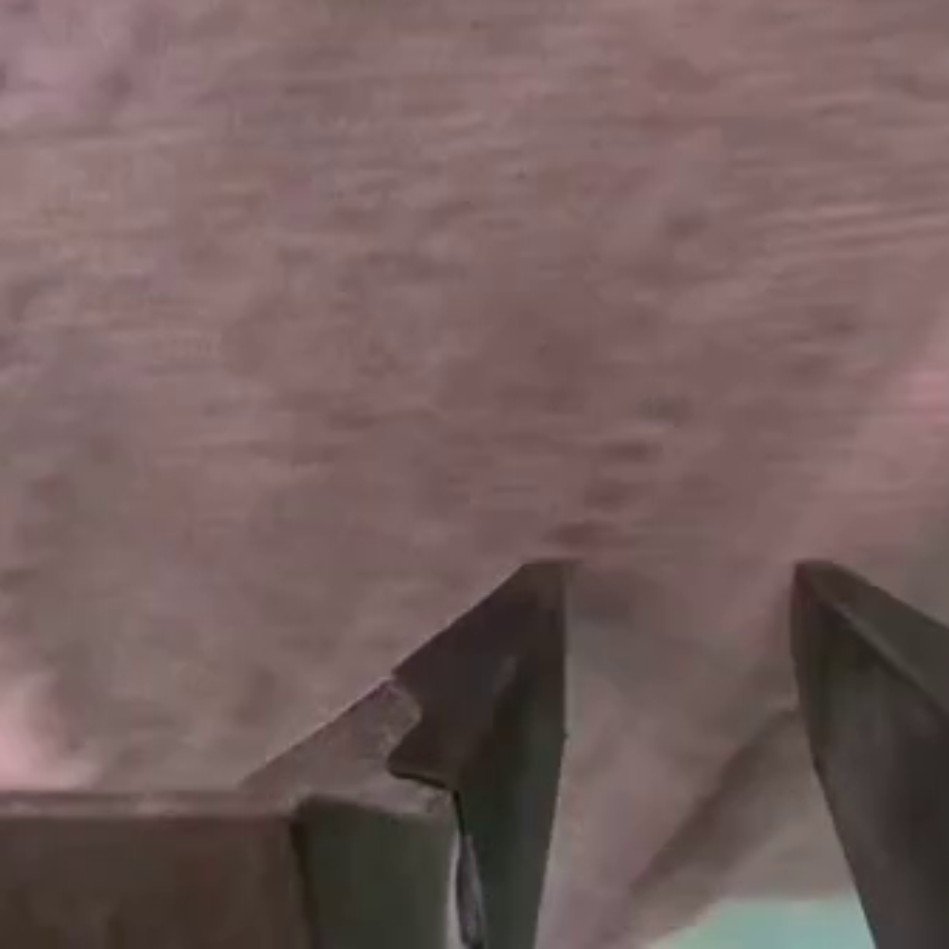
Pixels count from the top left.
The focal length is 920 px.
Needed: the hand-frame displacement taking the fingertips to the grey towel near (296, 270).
49 millimetres to the left, 36 millimetres up and 23 millimetres forward, gripper frame.

